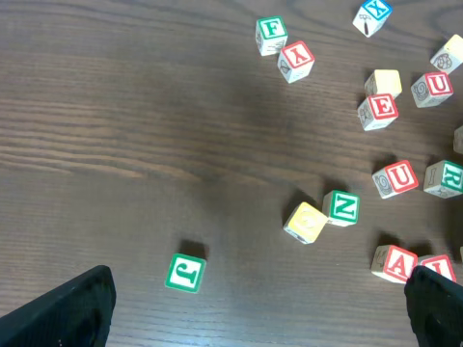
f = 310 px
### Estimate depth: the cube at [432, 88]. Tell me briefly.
Roughly 36.4 centimeters from the viewpoint.

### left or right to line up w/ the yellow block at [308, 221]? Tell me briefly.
Hmm, right.

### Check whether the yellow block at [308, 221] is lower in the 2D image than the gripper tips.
No.

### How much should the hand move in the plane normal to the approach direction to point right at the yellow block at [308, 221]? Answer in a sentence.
Shift 4.9 centimeters to the right and 10.4 centimeters down.

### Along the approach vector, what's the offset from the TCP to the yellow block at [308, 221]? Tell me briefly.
18.5 centimeters in the pointing direction.

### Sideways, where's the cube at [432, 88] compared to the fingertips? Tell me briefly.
About 20.4 centimeters to the right.

